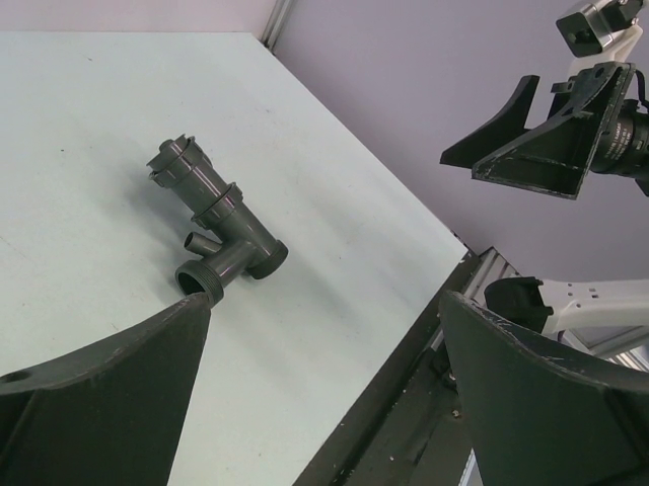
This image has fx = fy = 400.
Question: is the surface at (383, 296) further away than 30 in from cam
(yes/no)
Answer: No

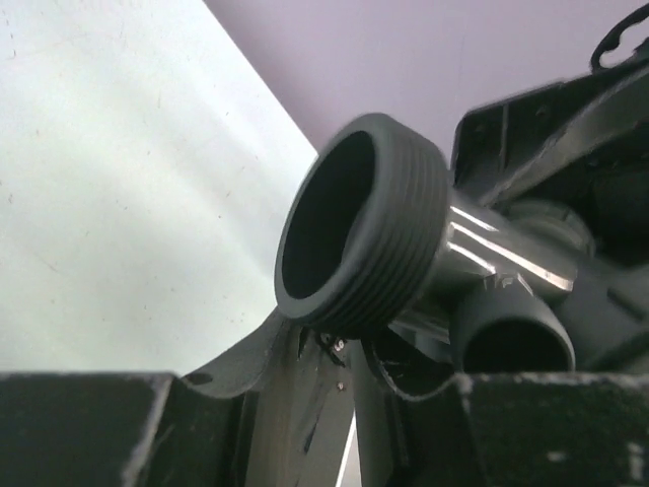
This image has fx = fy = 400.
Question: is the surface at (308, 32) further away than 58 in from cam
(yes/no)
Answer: No

